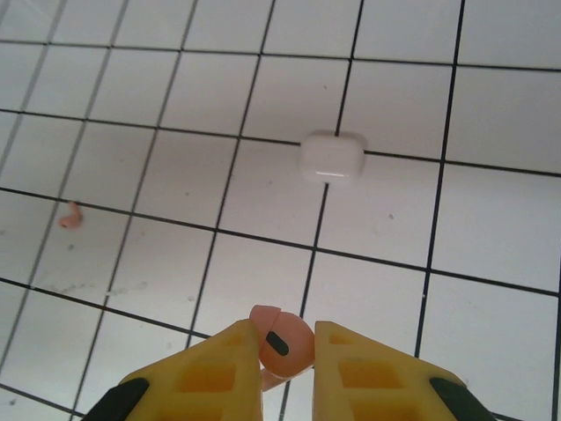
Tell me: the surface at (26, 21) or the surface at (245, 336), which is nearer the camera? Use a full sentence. Between the surface at (26, 21) and the surface at (245, 336), the one that comes first in depth is the surface at (245, 336).
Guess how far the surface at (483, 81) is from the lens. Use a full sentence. The surface at (483, 81) appears at a camera distance of 0.326m.
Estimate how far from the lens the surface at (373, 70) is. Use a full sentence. From where the picture was taken, the surface at (373, 70) is about 0.351m away.
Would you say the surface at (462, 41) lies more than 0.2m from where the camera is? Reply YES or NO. YES
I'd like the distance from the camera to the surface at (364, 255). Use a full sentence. The camera depth at the surface at (364, 255) is 0.311m.
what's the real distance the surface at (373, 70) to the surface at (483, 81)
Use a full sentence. Between the surface at (373, 70) and the surface at (483, 81), the distance is 0.101m.
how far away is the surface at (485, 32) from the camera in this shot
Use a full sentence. The distance from the camera to the surface at (485, 32) comes out to 0.336m.
